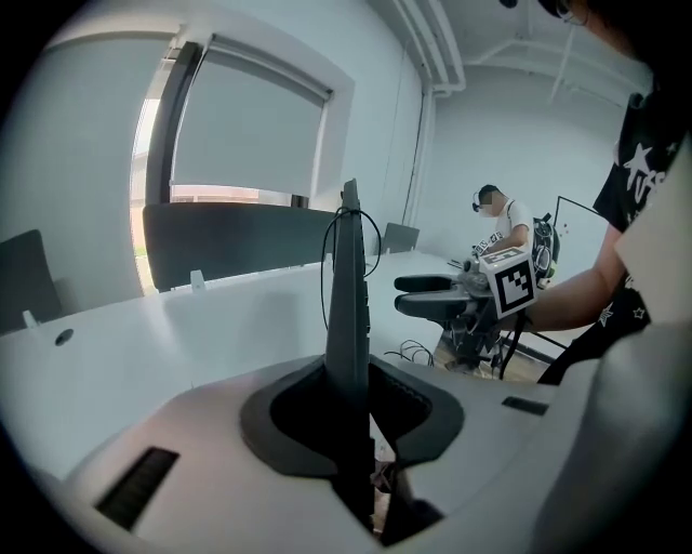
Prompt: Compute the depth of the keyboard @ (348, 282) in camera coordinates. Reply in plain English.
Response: Close to 11.3 centimeters.

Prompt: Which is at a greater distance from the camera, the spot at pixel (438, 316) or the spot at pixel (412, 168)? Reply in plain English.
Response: The spot at pixel (412, 168) is farther.

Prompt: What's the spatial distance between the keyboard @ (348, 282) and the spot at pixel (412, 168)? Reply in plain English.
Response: About 178.6 centimeters.

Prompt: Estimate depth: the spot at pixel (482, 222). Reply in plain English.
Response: That's 134.0 centimeters.

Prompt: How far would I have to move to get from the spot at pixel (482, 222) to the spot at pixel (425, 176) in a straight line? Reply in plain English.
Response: It comes to 75.9 centimeters.

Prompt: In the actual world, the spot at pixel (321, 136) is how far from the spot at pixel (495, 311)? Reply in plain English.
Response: roughly 107.2 centimeters

